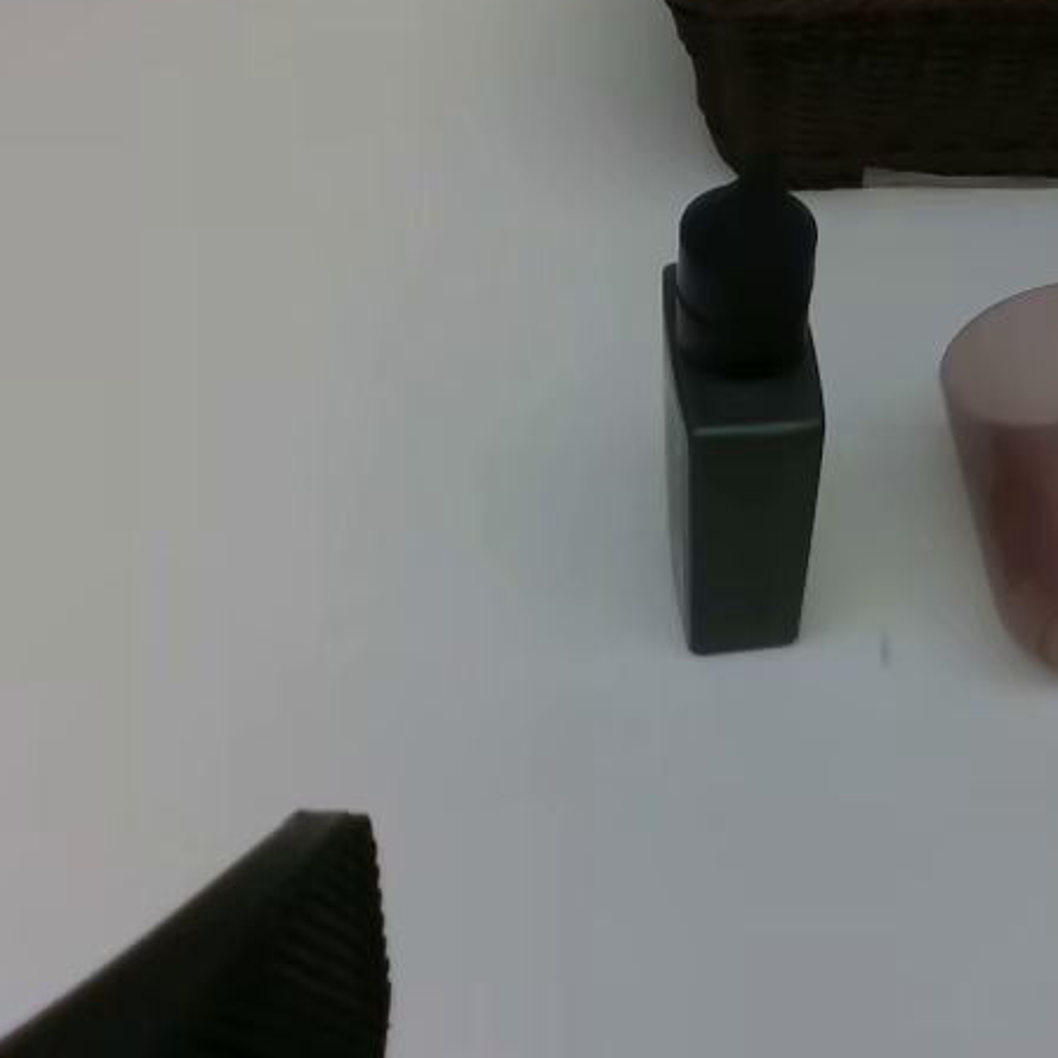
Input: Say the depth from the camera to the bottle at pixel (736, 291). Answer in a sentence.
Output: The camera is separated from the bottle at pixel (736, 291) by 30.8 centimeters.
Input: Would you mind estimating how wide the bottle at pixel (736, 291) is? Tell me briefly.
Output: The bottle at pixel (736, 291) measures 3.8 centimeters across.
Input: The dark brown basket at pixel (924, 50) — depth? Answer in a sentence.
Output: The dark brown basket at pixel (924, 50) sits 47.3 centimeters from the camera.
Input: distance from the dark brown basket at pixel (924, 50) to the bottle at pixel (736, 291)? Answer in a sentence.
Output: The segment joining the dark brown basket at pixel (924, 50) and the bottle at pixel (736, 291) has a length of 20.3 centimeters.
